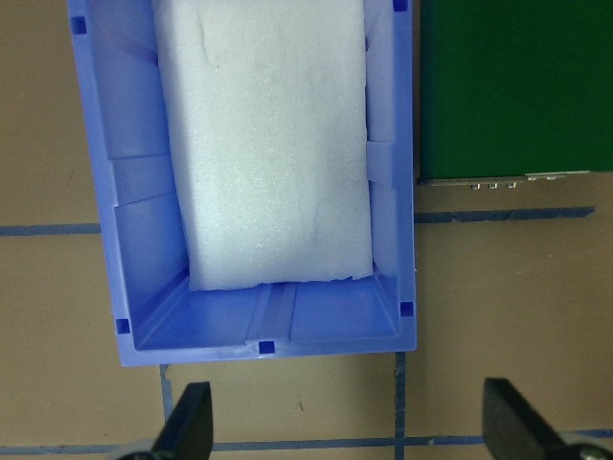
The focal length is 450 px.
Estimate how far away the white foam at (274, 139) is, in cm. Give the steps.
Actual span ≈ 16.6 cm
Edge pixels: (171, 145), (365, 135)
Span in pixels = sqrt((365 - 171)^2 + (145 - 135)^2) = 194 px
Distance from the camera = focal length * actual span / span in pixels = 450 * 16.6 / 194 = 38.5 cm
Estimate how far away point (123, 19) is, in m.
0.32
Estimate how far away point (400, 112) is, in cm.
28.3
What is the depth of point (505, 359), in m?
0.46
